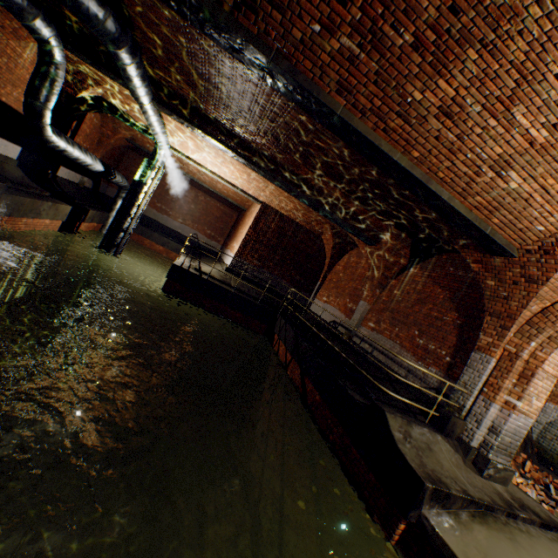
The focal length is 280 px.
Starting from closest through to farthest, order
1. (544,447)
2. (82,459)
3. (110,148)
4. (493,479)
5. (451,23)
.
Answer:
(451,23) < (493,479) < (82,459) < (544,447) < (110,148)

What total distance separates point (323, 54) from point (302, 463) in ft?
26.9

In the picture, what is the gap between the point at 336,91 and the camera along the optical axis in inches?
164

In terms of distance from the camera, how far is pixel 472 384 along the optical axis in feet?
20.7

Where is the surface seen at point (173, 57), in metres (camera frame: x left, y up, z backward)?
(2.36, 4.93, -6.23)

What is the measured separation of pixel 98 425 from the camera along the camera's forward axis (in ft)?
28.8

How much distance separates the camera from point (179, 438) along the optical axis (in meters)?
9.70

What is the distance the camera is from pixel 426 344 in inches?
316

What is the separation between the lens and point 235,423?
10930 mm

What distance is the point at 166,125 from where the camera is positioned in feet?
36.9

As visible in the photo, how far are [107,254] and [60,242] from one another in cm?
212

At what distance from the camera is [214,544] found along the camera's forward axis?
21.9 ft

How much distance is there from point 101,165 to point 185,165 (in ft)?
18.7

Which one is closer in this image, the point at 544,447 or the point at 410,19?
the point at 410,19

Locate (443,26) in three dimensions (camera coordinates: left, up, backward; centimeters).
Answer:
(-172, 264, -292)

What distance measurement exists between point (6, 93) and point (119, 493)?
12.7m

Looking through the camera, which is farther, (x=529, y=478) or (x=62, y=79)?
(x=529, y=478)

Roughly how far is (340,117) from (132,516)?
9789mm

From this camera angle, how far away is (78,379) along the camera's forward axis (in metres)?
9.77

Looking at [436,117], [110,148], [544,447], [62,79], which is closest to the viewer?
[436,117]

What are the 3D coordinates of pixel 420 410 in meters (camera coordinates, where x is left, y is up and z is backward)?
(-3.48, -3.22, -6.85)

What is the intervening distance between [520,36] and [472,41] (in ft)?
1.34

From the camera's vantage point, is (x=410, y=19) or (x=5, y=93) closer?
(x=410, y=19)
